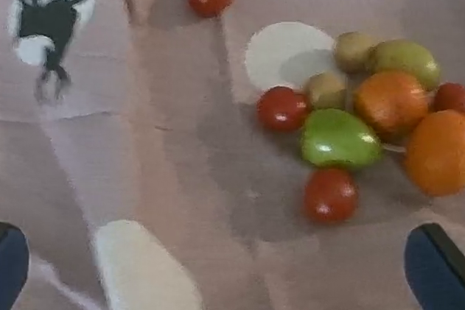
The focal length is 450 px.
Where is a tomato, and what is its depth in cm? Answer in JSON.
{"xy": [332, 197], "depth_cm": 21.5}
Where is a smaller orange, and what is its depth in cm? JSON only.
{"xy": [443, 151], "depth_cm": 21.1}
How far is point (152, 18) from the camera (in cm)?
30.8
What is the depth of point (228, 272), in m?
0.203
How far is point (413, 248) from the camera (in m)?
0.105
